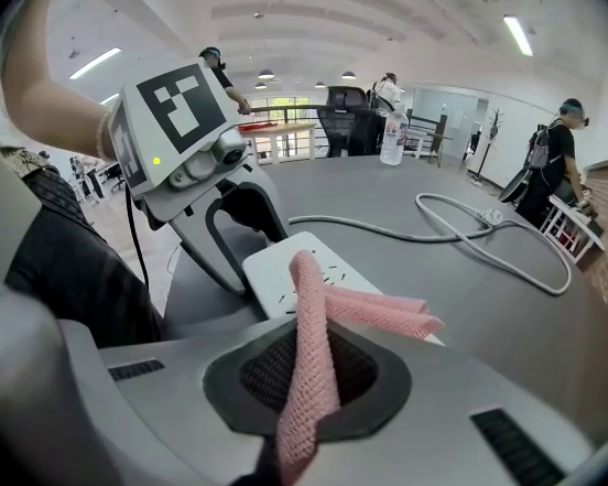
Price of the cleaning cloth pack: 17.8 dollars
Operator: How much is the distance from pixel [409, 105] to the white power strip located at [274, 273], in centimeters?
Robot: 631.7 centimetres
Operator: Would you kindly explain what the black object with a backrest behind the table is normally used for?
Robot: It is an office chair, which is normally used for sitting on.
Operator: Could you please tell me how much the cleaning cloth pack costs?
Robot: The cleaning cloth pack costs 17.8 dollars.
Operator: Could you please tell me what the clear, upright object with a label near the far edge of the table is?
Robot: A plastic bottle
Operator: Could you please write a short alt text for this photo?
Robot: A gripper holds a textured item over a grey table in a bright room where several people are working.
